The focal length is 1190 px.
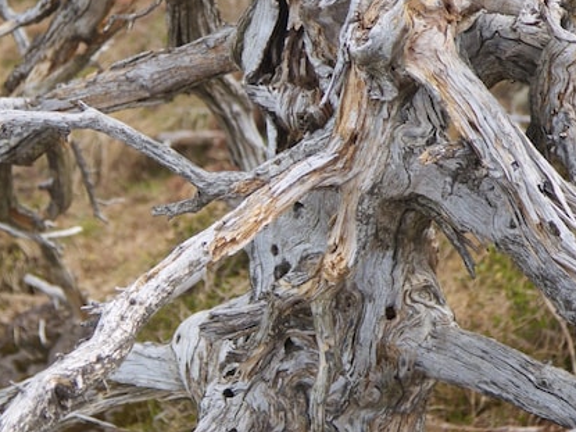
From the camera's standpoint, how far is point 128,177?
300 inches

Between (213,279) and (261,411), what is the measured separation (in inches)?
100

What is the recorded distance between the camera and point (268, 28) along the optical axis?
3.33m

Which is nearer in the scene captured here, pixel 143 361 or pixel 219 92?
pixel 143 361

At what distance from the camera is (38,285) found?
18.9 ft

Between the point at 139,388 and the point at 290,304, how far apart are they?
896 millimetres

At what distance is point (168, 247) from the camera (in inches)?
255

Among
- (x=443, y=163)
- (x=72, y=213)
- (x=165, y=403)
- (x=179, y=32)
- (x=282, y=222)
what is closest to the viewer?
(x=443, y=163)

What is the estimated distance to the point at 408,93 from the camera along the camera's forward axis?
2.77 meters

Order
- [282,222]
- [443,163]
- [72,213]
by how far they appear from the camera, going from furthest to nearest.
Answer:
[72,213] → [282,222] → [443,163]

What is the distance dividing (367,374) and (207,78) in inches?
46.7

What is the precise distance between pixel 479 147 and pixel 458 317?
2544 mm

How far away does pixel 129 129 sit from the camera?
308 cm

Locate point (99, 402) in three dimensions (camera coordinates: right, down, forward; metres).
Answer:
(-0.57, 0.56, 3.58)

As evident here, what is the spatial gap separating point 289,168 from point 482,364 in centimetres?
70

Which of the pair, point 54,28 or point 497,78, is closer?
point 497,78

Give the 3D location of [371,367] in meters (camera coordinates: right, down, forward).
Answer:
(0.21, 0.39, 3.13)

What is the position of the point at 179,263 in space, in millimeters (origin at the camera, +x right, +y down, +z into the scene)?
(-233, 102, 2556)

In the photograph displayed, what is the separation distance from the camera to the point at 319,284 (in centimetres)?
285

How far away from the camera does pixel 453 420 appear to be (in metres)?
4.68

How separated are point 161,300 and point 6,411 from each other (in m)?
0.41

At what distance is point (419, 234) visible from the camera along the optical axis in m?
3.19

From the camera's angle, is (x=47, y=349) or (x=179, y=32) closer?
(x=179, y=32)
